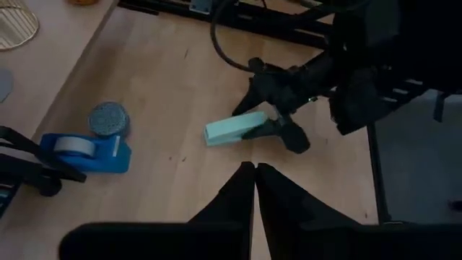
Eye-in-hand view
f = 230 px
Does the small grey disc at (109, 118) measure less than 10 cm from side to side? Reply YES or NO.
YES
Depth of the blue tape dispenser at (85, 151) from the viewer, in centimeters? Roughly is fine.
Maybe 34 cm.
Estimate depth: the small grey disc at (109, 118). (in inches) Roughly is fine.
The small grey disc at (109, 118) sits about 15 in away.
